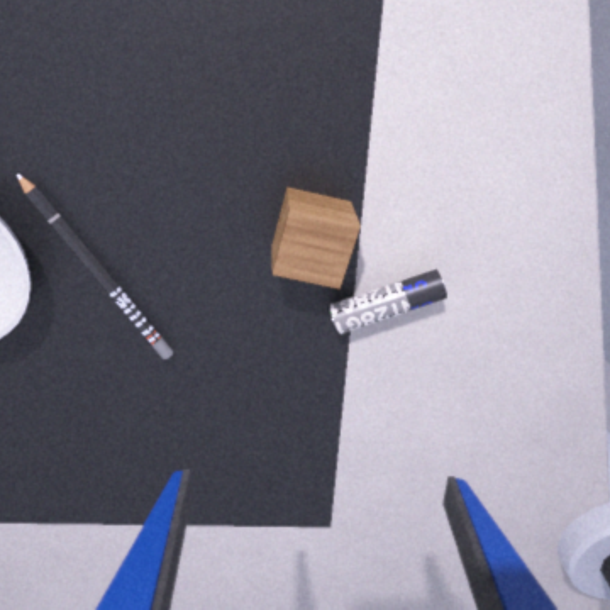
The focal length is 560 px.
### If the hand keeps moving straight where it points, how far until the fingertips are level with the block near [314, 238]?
6.0 in

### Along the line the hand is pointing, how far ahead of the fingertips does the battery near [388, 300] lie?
6.9 in

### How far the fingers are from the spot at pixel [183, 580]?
14.7 in

